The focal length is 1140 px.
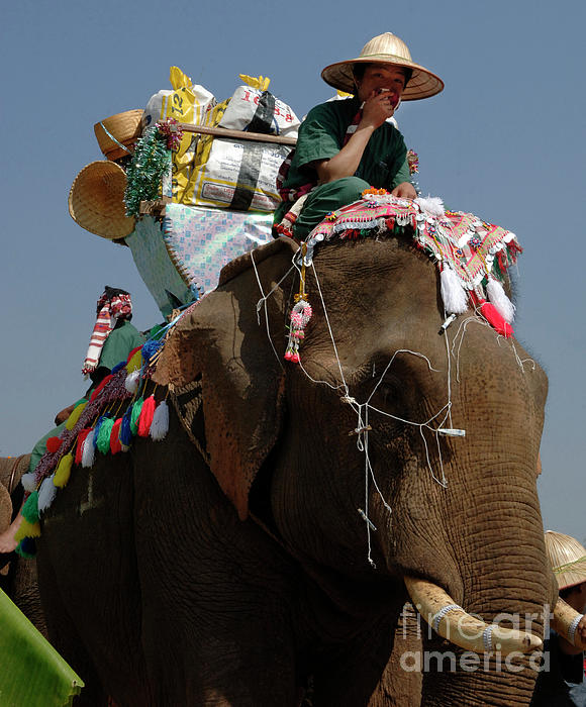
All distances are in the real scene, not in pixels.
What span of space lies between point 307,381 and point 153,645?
1.45 metres

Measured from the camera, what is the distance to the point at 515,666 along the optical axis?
3900 millimetres

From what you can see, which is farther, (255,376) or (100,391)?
(100,391)

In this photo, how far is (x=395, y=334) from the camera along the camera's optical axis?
428 centimetres

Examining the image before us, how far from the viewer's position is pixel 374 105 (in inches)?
208

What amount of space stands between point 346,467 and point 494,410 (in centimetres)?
65

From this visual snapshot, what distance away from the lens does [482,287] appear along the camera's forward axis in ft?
15.2

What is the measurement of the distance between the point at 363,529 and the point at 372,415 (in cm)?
44

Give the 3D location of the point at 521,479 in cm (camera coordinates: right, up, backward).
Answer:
(79, -44, -396)

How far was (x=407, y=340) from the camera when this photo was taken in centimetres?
424

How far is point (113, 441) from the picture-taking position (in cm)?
560

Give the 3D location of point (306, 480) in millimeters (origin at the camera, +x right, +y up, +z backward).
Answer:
(54, -503, -4535)

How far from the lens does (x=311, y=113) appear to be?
17.7 ft

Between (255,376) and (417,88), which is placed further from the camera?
(417,88)

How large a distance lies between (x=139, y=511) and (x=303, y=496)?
1015mm

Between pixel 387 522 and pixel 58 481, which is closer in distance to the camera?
pixel 387 522

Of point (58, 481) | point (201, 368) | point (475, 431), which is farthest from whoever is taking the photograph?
point (58, 481)

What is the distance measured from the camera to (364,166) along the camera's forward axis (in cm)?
562

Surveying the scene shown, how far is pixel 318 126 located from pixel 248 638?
2338 mm

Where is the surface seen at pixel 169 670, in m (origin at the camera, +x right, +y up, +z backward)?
(-0.54, -1.38, -4.97)

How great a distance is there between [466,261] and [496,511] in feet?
3.79

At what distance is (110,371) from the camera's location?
729 centimetres

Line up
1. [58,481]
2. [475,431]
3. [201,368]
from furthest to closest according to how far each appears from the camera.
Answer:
1. [58,481]
2. [201,368]
3. [475,431]
